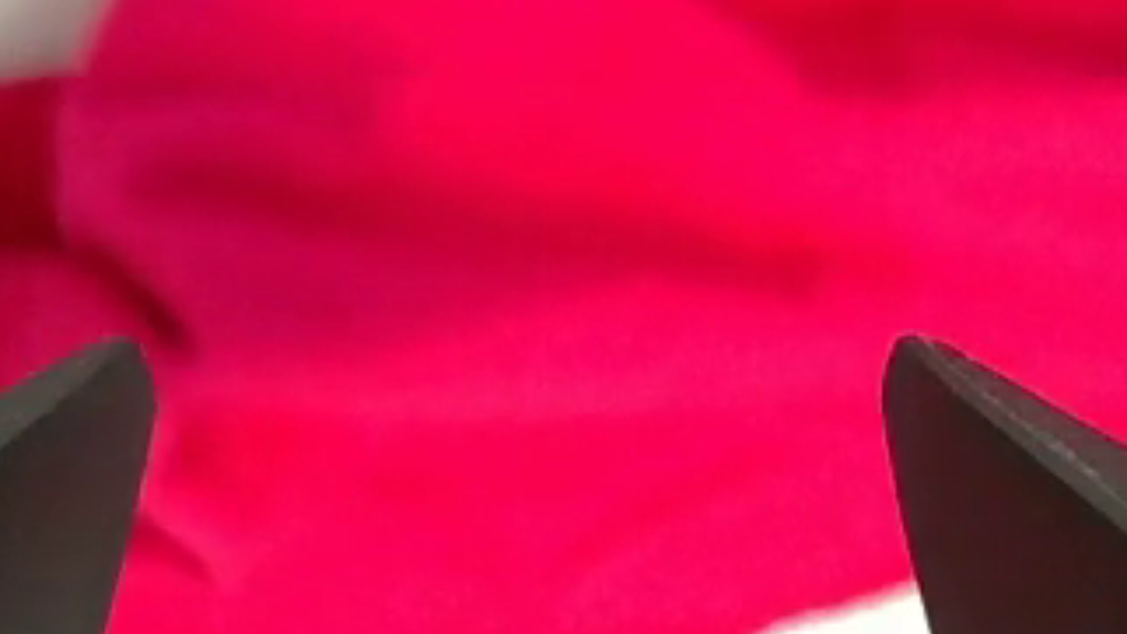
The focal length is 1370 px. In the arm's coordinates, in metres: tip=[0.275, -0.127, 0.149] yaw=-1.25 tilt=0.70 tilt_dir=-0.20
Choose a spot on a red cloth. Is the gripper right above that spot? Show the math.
Red cloth: pixel (523, 169)
Where the gripper would land: (250, 166)
Gap right in the picture ~ 0.052 m
Gap up in the picture ~ -0.006 m
Picture right, in the arm's axes = (cos(yaw), sin(yaw)) = (cos(-1.25), sin(-1.25)) = (0.315, -0.949)
Picture up, in the arm's axes = (-sin(yaw), cos(yaw)) = (0.949, 0.315)
Move = gap right * picture right + gap up * picture up = 0.052 * (0.315, -0.949) + (-0.006) * (0.949, 0.315) = (0.011, -0.051) m
New position = tip + move = (0.275, -0.127) + (0.011, -0.051) = (0.286, -0.178) m
Length of the move = sqrt(0.011**2 + (-0.051)**2) = 0.052 m
Lined up (within 0.02 m)? 0.052 >= 0.02, so no
